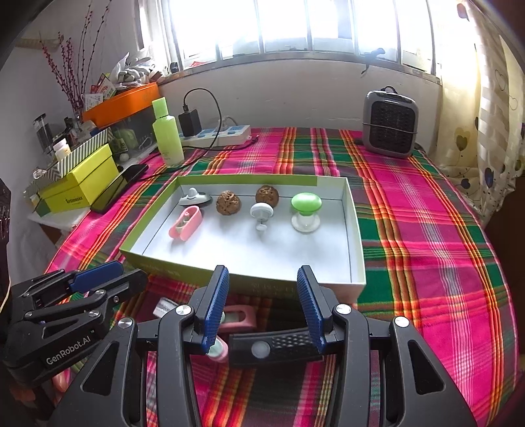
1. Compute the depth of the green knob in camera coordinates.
Approximately 20 cm.
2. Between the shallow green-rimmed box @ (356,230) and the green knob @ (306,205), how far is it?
Approximately 6 cm.
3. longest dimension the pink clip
Approximately 5 cm.
